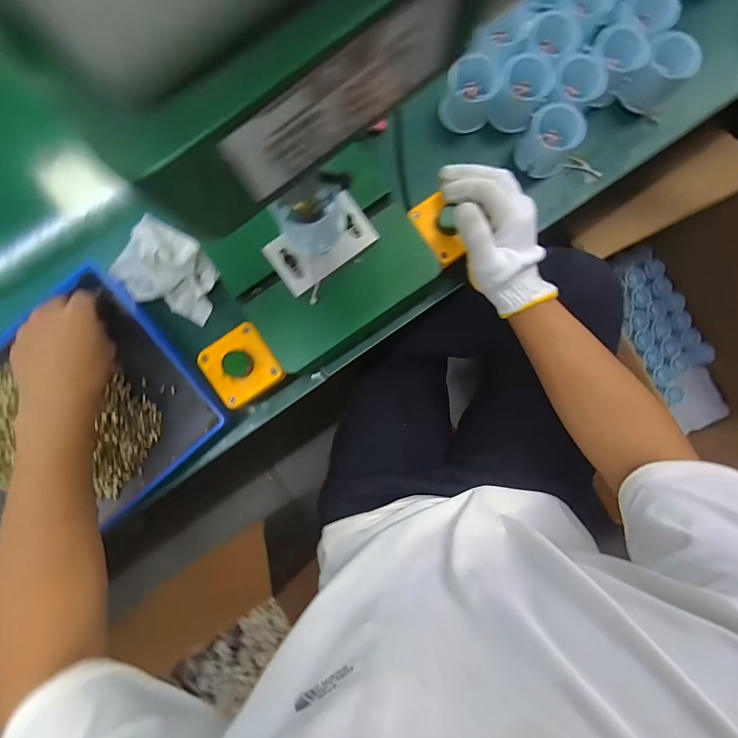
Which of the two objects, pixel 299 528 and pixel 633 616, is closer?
pixel 633 616

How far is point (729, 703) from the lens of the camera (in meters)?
0.18

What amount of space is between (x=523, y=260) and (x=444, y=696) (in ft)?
1.17

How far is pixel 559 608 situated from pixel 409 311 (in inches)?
12.45

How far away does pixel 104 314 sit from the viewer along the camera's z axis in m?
0.43

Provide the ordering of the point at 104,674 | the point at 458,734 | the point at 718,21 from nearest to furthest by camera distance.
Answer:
the point at 458,734 → the point at 104,674 → the point at 718,21

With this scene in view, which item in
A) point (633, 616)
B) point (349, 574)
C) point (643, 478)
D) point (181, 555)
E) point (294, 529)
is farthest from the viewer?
point (181, 555)

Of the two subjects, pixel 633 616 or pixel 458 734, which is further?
pixel 633 616

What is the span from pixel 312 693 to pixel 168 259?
1.457 ft

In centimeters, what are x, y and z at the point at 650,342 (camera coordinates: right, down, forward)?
(83.2, -7.9, 110.5)

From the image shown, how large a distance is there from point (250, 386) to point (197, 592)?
0.75 meters

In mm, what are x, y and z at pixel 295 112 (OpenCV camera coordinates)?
(-20, -70, 102)

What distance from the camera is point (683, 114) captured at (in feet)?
1.47

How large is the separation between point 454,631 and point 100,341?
416 mm

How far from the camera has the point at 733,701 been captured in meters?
0.18

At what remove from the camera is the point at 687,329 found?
1.11 meters

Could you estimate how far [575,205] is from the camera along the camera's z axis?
45.4cm

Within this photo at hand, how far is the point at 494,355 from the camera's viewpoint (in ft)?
1.74

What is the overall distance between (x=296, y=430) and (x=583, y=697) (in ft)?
3.66

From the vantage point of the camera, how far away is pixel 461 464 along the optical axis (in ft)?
1.87

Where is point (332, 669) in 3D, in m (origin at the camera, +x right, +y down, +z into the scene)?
(-0.028, 0.230, 0.287)

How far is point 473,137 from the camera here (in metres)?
0.46

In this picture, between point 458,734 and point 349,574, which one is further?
point 349,574
